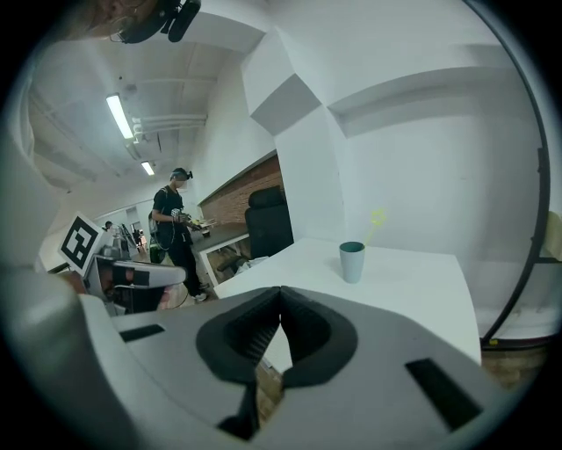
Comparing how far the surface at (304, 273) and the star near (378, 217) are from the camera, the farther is the star near (378, 217).
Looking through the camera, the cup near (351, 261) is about 352 mm away.
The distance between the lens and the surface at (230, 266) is 1048 mm.
